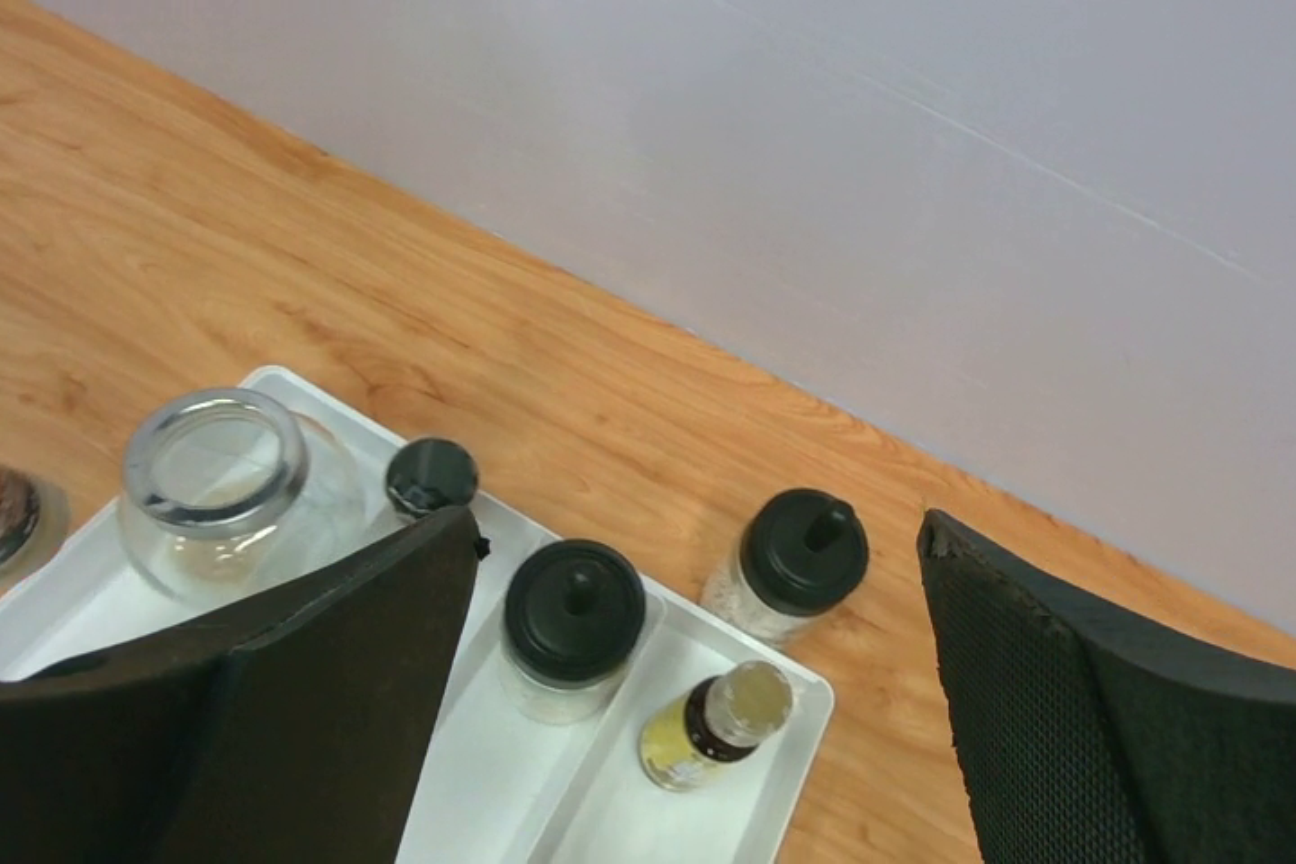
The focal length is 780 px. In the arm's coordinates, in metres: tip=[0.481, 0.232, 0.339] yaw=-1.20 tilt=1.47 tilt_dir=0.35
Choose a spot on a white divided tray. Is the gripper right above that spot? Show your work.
White divided tray: at (533, 792)
Spot straight below the gripper: (557, 794)
Error right in the picture ≈ -0.012 m
Error up in the picture ≈ 0.000 m
Picture right, in the arm's axes = (cos(yaw), sin(yaw)) = (cos(-1.20), sin(-1.20)) = (0.362, -0.932)
Picture up, in the arm's axes = (-sin(yaw), cos(yaw)) = (0.932, 0.362)
Move = error right * picture right + error up * picture up = -0.012 * (0.362, -0.932) + 0.000 * (0.932, 0.362) = (-0.004, 0.011) m
Goal = tip + move = (0.481, 0.232) + (-0.004, 0.011) = (0.477, 0.243) m
Distance to move = sqrt((-0.004)^2 + 0.011^2) = 0.012 m
Lined up (within 0.02 m)? 0.012 < 0.02, so yes
